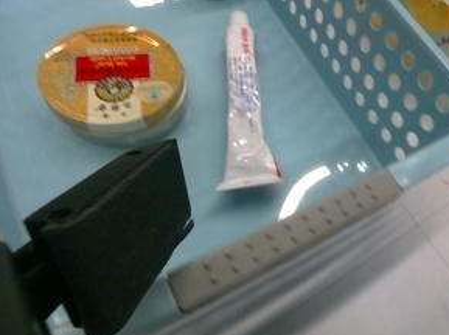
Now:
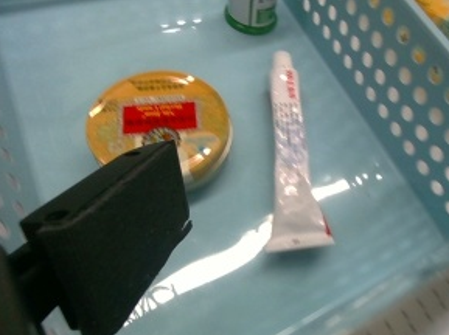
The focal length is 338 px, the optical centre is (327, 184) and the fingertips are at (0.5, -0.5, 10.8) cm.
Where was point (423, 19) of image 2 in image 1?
out of view
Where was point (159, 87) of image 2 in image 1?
[112, 40]
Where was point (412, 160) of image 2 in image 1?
[363, 111]
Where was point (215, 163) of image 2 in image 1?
[169, 111]
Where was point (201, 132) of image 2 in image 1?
[154, 81]
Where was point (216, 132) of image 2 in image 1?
[169, 81]
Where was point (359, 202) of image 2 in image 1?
[312, 151]
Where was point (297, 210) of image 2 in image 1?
[249, 154]
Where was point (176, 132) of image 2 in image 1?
[129, 80]
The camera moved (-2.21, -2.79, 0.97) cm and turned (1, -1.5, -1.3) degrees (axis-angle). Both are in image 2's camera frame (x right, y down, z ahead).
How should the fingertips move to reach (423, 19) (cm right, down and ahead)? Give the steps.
Same point in image 1: out of view, so can't triangulate
Depth by eye ≈ 16.8 cm
Right of the camera = (x - centre x) * depth / focal length = (423 - 327) * 16.8 / 338 = 4.8 cm
Down from the camera = (y - centre y) * depth / focal length = (19 - 184) * 16.8 / 338 = -8.2 cm
From the fingertips = (right, down, depth) - fingertips = (4.8, -8.2, 16.8) - (0.5, -0.5, 10.8) = (4.3, -7.7, 6.0) cm
Is that point where the fingertips would close? no
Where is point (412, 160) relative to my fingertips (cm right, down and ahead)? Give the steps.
Same point in image 1: (363, 111)
Lens distortion: small
Corrected for the turn = (363, 111) rotated by (-1, 1.5, 1.3) degrees = (373, 118)
Parallax in y = 118 - 160 = -42 px
Pixels from centre = 118 - 184 = -66 px
Depth = (focal length * move down - pixels from centre * move ahead) / parallax = (338 * (-2.79) - (-66) * 0.97) / (-42) = (-943.02 - (-64.02)) / (-42) = -879 / (-42) = 20.9 cm
Right of the camera = (x - centre x) * depth / focal length = (412 - 327) * 20.9 / 338 = 5.3 cm
Down from the camera = (y - centre y) * depth / focal length = (160 - 184) * 20.9 / 338 = -1.5 cm
From the fingertips = (right, down, depth) - fingertips = (5.3, -1.5, 20.9) - (0.5, -0.5, 10.8) = (4.8, -1.0, 10.1) cm
Is that point where the fingertips would close? no
